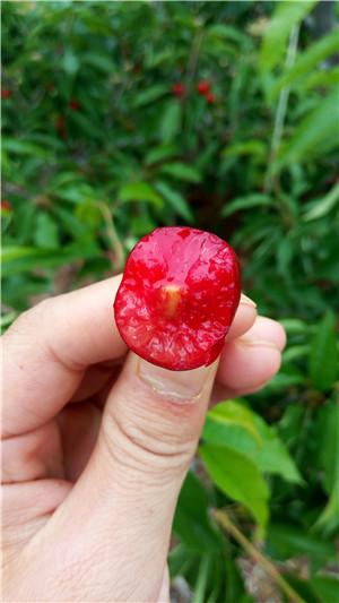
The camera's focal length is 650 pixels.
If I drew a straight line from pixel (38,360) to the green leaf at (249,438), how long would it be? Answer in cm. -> Best guess: 7.4 centimetres.
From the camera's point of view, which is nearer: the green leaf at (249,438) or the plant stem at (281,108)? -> The green leaf is closer.
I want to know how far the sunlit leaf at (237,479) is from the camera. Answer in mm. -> Maybe 210 millimetres.
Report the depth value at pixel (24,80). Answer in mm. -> Somewhere near 395 millimetres.
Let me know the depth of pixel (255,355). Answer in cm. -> 19.4 centimetres or so.
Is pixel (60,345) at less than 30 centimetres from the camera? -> Yes
